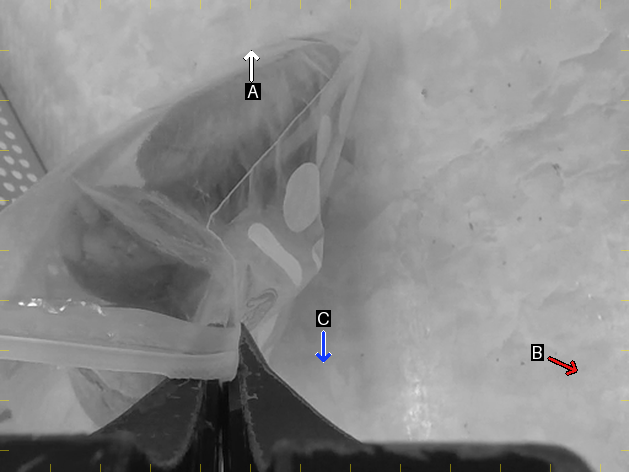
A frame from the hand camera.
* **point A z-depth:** 36.5 centimeters.
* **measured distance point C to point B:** 14.0 centimeters.
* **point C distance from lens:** 34.5 centimeters.
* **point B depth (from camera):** 30.2 centimeters.
